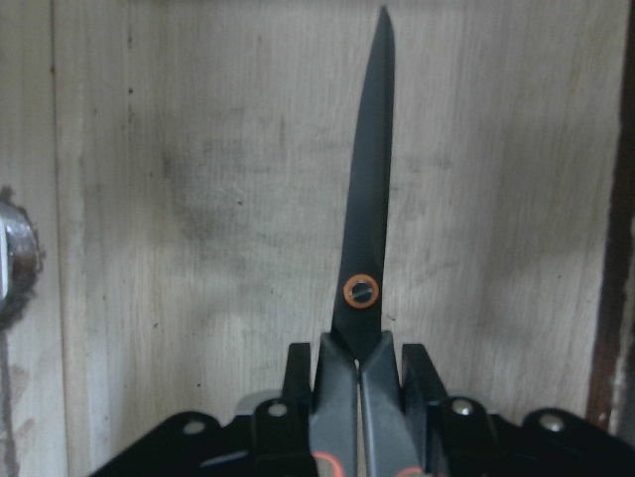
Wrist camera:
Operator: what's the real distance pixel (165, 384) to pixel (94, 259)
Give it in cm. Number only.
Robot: 6.9
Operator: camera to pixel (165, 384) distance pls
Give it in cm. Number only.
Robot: 20.7
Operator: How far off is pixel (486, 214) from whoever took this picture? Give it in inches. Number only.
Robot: 7.7
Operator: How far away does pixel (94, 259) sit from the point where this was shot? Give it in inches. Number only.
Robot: 6.7
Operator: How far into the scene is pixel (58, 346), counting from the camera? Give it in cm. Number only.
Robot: 15.8
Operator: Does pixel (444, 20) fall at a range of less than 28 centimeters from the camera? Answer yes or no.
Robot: yes
